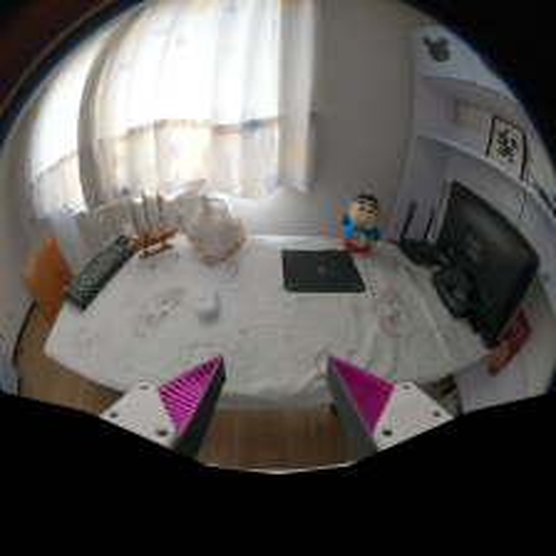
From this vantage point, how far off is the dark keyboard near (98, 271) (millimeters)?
Roughly 517 millimeters.

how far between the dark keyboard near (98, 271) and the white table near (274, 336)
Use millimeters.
595 millimeters

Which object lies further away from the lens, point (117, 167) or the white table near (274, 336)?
Point (117, 167) is more distant.

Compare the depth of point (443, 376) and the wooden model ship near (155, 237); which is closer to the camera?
I'd say point (443, 376).

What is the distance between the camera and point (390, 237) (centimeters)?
It's roughly 105.5 centimeters from the lens.

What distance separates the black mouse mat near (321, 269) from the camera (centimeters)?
The depth is 68.4 centimeters.

